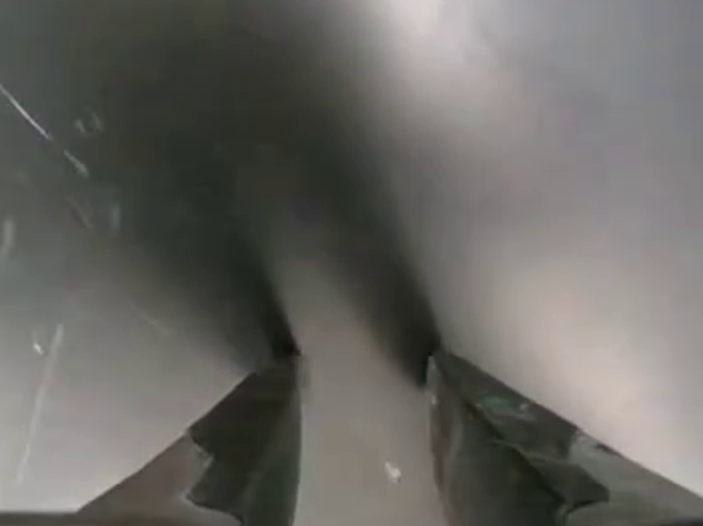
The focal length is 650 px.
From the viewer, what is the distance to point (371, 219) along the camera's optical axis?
0.101 m

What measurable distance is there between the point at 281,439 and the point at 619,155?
6.9 cm

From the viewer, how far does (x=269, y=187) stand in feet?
0.313

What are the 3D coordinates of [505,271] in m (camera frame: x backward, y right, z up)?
(-0.111, 0.025, -0.001)

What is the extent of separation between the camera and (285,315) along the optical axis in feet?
0.344

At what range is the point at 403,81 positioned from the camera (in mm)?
95

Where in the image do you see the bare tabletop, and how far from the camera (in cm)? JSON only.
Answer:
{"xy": [49, 209], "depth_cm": 9.0}

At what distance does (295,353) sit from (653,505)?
5.9cm

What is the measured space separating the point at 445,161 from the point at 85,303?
0.060m

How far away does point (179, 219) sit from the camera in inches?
3.73

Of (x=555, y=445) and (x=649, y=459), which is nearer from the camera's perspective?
(x=555, y=445)

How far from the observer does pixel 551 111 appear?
0.101m

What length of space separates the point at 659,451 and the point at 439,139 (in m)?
0.080

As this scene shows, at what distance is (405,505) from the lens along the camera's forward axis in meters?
0.129

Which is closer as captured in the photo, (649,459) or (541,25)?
(541,25)

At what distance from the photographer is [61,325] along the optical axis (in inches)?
3.87

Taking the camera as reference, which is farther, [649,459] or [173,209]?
[649,459]

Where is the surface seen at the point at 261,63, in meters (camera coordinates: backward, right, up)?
(-0.088, -0.012, 0.027)
